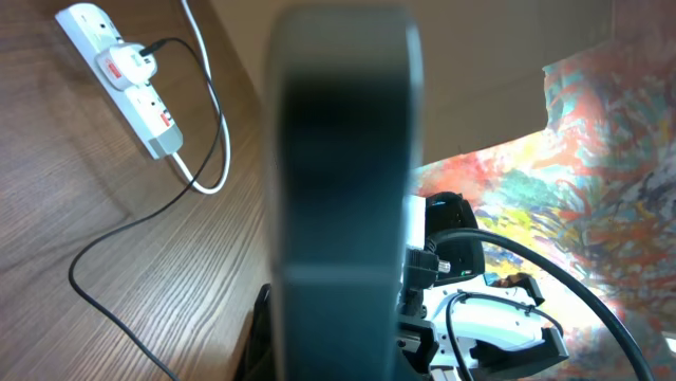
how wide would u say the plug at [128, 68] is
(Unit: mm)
48 mm.
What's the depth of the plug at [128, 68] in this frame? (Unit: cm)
41.4 cm.
